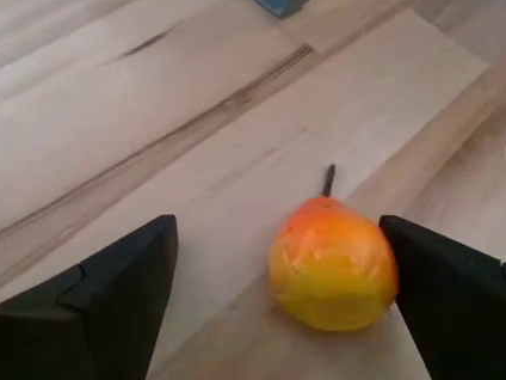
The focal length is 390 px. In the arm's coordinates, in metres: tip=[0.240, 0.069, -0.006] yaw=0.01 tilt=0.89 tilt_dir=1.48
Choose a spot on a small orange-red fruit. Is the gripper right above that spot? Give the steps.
Small orange-red fruit: pixel (333, 263)
Spot straight below the gripper: (281, 236)
Offset right in the picture ≈ 0.008 m
Offset up in the picture ≈ -0.013 m
Picture right, in the arm's axes = (cos(yaw), sin(yaw)) = (cos(0.01), sin(0.01)) = (1.000, 0.010)
Picture up, in the arm's axes = (-sin(yaw), cos(yaw)) = (-0.010, 1.000)
Move = offset right * picture right + offset up * picture up = 0.008 * (1.000, 0.010) + (-0.013) * (-0.010, 1.000) = (0.008, -0.013) m
Target = tip + move = (0.240, 0.069) + (0.008, -0.013) = (0.248, 0.056) m
Length of the move = sqrt(0.008^2 + (-0.013)^2) = 0.015 m
Lined up (within 0.02 m)? 0.015 < 0.02, so yes
